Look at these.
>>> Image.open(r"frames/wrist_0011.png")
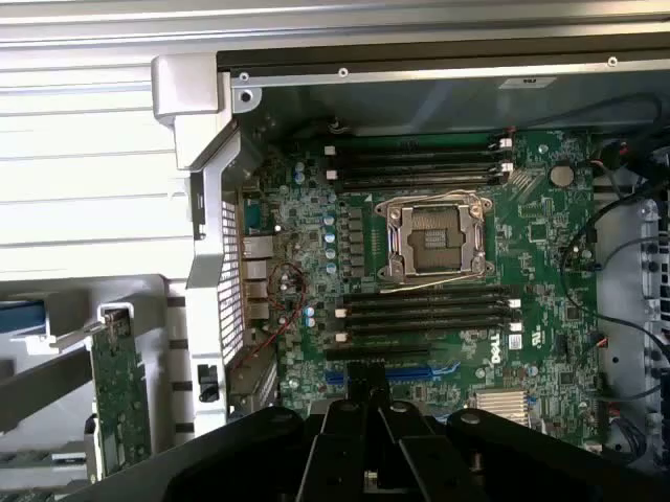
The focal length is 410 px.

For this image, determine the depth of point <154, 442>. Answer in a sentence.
Its depth is about 0.37 meters.
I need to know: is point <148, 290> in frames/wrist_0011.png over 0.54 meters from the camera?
no
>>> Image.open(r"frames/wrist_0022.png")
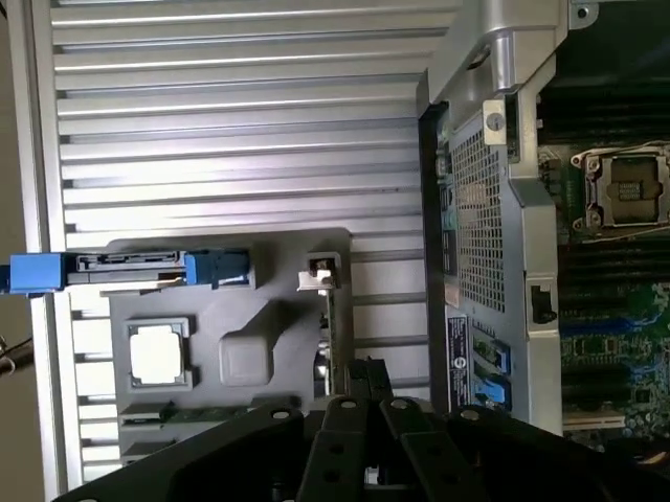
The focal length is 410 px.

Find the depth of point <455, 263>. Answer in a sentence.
The depth is 0.33 meters.
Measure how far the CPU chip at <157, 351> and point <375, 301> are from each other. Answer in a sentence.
That's roughly 0.20 meters.
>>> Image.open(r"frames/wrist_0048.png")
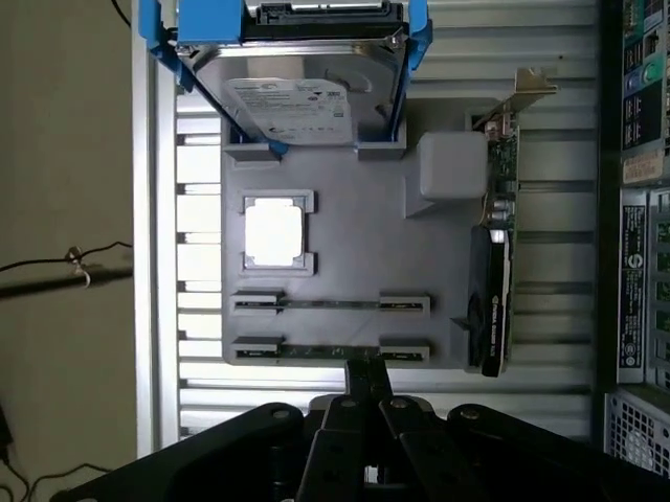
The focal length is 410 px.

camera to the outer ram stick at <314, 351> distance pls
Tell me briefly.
Estimated at 0.31 meters.
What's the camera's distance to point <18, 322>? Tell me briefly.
Roughly 1.25 meters from the viewpoint.
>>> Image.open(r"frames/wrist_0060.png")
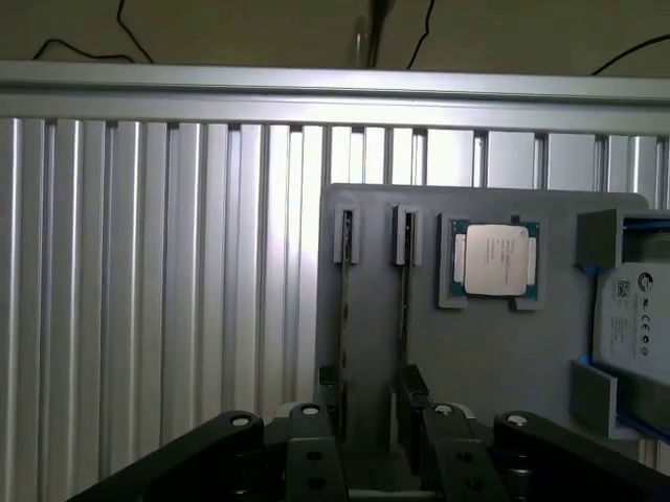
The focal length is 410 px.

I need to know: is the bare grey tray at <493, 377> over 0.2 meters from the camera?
yes
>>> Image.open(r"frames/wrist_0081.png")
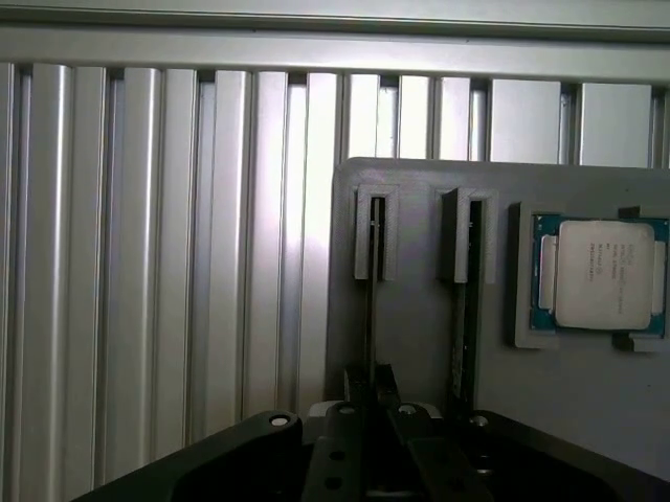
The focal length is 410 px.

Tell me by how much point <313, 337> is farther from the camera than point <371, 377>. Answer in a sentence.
My estimate is 0.04 meters.
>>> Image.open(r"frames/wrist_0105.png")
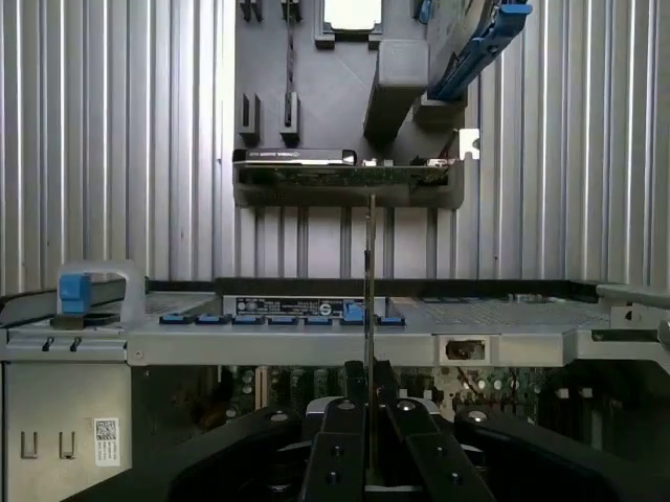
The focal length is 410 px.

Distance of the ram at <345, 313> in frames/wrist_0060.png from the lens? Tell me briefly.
Looks like 0.25 meters.
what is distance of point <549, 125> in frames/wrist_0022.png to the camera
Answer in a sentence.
I'd estimate 0.35 meters.
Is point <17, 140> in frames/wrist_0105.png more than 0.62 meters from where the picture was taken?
no
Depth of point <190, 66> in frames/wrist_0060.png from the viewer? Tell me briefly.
0.26 meters, roughly.
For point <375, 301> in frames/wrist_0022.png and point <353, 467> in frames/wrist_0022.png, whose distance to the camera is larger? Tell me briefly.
Looks like point <375, 301> in frames/wrist_0022.png.
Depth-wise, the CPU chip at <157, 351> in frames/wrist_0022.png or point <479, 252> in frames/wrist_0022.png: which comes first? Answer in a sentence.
I'd say point <479, 252> in frames/wrist_0022.png.
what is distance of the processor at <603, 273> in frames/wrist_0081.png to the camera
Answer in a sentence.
It's roughly 0.16 meters from the lens.
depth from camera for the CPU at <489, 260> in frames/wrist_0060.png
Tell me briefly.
0.24 meters.
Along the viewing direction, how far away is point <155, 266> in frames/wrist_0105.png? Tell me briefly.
About 0.38 meters from the camera.
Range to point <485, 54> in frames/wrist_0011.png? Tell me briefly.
About 0.21 meters from the camera.
